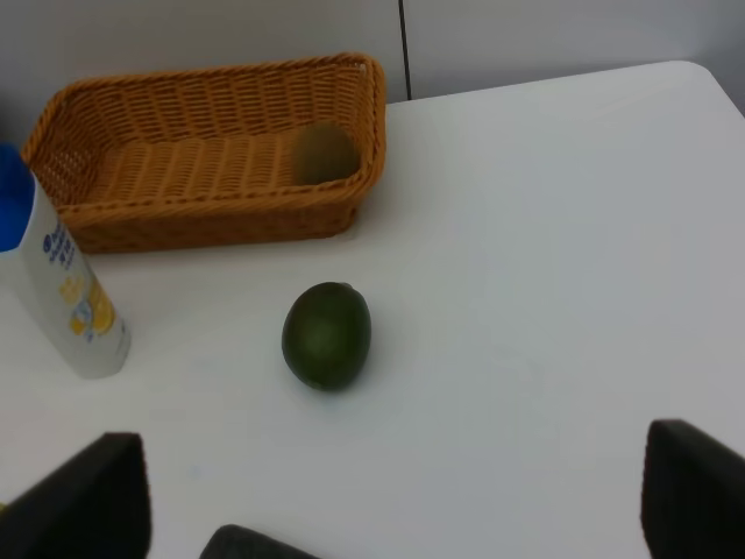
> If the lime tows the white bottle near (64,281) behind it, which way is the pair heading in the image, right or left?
right
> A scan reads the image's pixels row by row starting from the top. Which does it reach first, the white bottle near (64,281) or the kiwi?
the kiwi
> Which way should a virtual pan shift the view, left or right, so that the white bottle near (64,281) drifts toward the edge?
right
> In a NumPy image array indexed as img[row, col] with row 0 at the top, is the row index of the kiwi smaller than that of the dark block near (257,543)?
yes
